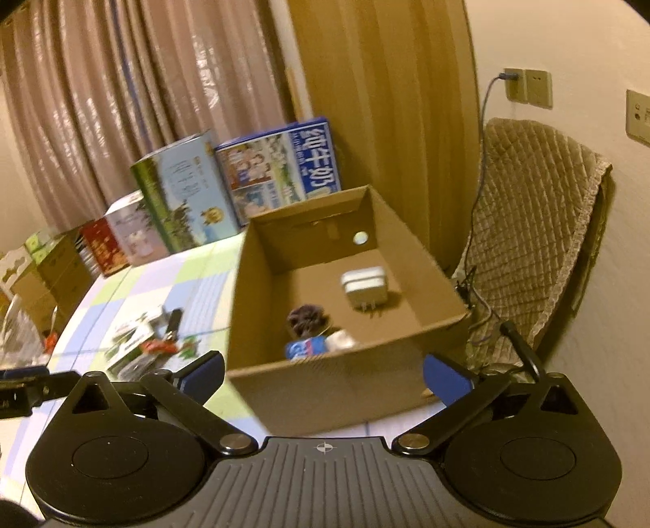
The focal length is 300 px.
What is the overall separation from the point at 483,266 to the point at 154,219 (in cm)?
92.7

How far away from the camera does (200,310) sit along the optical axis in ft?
1.778

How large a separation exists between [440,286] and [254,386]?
19.9cm

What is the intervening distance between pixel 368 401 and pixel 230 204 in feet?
1.998

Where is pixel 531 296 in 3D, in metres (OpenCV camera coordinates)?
(0.504, 0.036, 0.615)

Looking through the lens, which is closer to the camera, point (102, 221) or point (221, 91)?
point (102, 221)

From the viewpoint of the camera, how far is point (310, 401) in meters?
0.267

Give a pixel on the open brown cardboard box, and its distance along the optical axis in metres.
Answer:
[423,297], 0.358 metres

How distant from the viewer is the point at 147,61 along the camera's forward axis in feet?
3.509

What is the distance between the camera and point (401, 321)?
0.419m

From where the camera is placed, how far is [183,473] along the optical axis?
44 millimetres

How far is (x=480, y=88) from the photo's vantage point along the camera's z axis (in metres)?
0.680

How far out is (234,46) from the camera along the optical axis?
3.824ft

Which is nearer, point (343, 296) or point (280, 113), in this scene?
point (343, 296)

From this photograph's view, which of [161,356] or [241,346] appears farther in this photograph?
[161,356]

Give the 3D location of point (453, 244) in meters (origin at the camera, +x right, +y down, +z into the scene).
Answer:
(0.461, -0.130, 1.005)

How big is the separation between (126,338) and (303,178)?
531mm

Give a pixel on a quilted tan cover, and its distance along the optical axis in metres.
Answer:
(532, 228), 0.581 metres

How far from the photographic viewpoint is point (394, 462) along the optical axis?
0.051 meters
